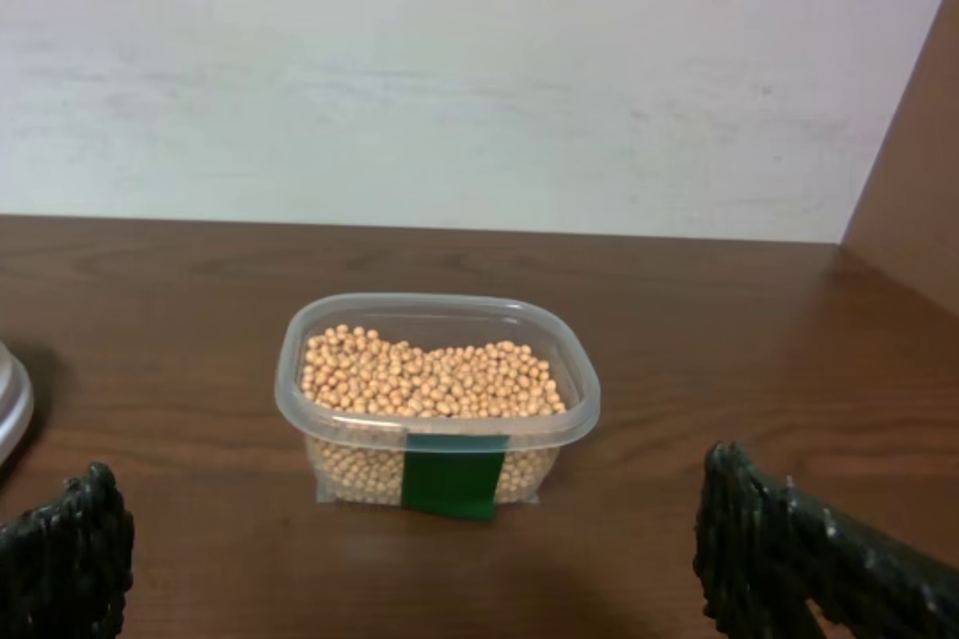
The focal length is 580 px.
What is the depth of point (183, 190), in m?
0.590
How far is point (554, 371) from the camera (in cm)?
32.4
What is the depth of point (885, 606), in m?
0.060
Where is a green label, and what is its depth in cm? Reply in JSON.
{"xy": [448, 478], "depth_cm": 27.8}
